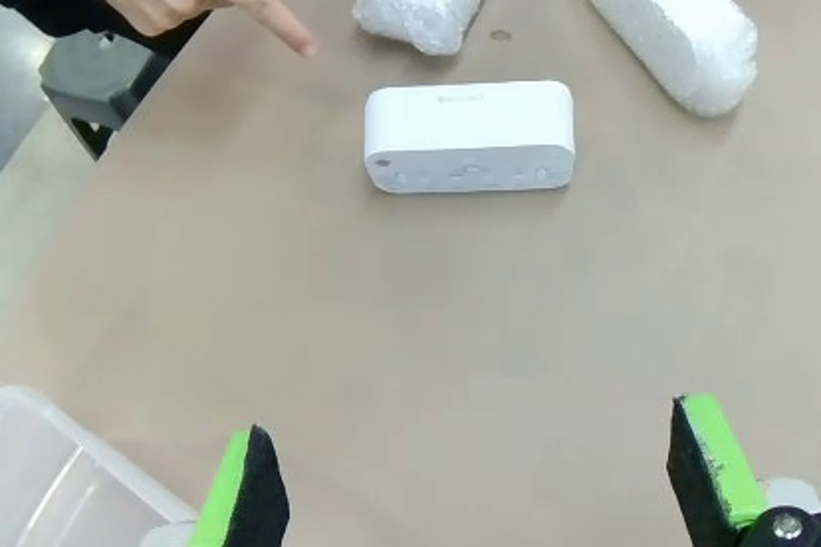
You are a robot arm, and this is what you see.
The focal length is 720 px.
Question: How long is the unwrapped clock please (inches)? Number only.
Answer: 5.1

